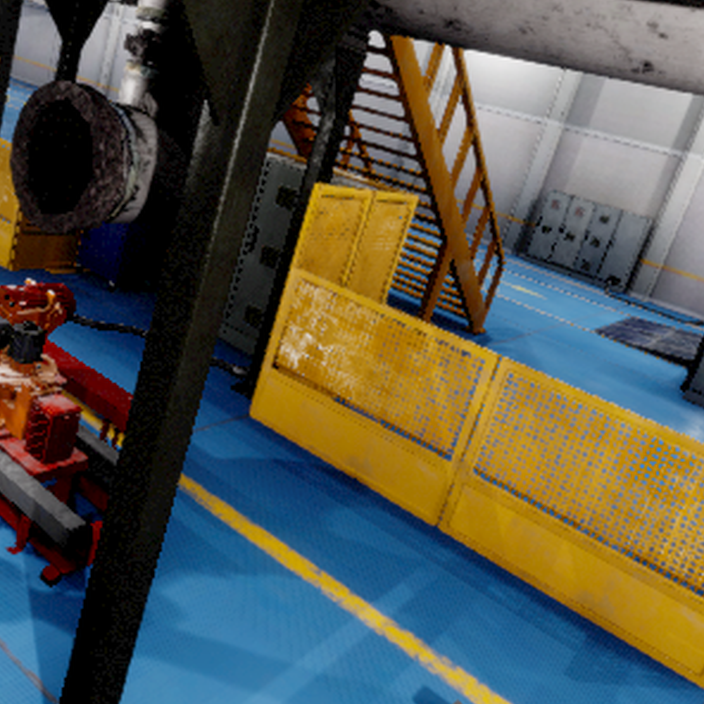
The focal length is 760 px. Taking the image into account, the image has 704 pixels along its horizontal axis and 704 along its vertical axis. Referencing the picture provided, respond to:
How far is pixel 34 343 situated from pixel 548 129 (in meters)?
21.2

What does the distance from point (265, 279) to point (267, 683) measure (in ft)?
16.6

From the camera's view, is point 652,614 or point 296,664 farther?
point 652,614

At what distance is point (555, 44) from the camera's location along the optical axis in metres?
2.28

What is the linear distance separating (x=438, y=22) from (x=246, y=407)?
5305 millimetres

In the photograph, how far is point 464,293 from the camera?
11964mm

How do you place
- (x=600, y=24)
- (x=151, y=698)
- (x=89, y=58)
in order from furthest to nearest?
(x=89, y=58), (x=151, y=698), (x=600, y=24)

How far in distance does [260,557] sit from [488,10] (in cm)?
387

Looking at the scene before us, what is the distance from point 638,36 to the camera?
2126mm

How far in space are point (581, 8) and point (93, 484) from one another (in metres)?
4.06

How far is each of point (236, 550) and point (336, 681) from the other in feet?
3.75

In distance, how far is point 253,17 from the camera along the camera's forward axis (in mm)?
2359

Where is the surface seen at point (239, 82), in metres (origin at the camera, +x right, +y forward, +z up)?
(-0.38, 2.42, 0.89)

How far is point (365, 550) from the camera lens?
5.69 m

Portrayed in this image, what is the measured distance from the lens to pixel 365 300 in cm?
643

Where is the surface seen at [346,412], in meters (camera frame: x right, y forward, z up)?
(-0.10, 6.67, -0.50)

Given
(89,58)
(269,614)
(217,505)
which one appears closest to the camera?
(269,614)

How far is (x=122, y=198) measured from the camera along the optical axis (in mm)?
2864

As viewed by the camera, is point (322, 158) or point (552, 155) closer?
point (322, 158)

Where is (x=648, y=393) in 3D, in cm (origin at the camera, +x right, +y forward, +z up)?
(444, 1266, -57)

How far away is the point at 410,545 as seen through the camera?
19.6ft

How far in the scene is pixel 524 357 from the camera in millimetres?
12457

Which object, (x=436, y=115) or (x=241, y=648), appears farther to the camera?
(x=436, y=115)
